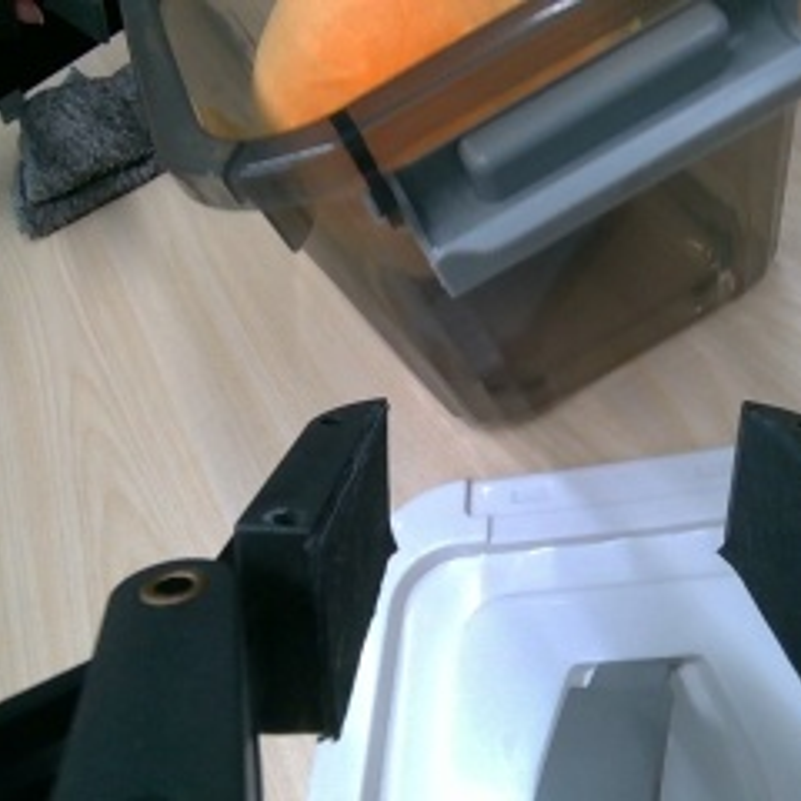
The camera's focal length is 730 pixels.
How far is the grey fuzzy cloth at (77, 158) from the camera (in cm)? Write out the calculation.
True size ≈ 6.8 cm
Endpoints: (59, 88), (91, 208)
Apparent size = sqrt((91 - 59)^2 + (208 - 88)^2) = 124 px
Depth = focal length * true size / apparent size = 730 * 6.8 / 124 = 40.0 cm
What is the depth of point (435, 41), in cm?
19.6
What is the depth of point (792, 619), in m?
0.09
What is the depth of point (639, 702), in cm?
16.0
